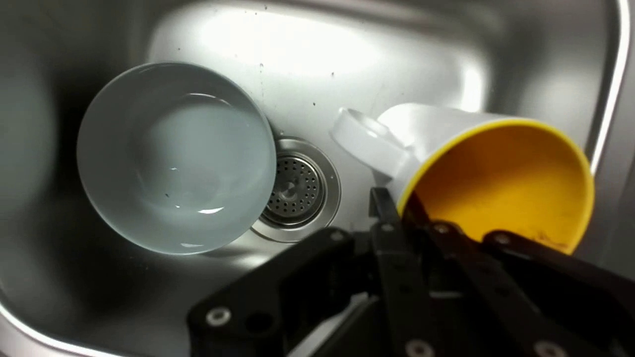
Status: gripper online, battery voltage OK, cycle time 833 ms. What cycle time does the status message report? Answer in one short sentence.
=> The reported cycle time is 833 ms.
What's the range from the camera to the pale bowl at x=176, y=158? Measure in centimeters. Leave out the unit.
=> 39.5
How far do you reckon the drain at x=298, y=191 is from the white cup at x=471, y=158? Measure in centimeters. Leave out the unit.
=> 23.0
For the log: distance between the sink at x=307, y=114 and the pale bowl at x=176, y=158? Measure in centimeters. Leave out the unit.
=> 15.1
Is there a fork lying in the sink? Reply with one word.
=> No
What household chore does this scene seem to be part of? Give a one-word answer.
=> Dishwashing
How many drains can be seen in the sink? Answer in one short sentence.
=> There is one drain in the sink.
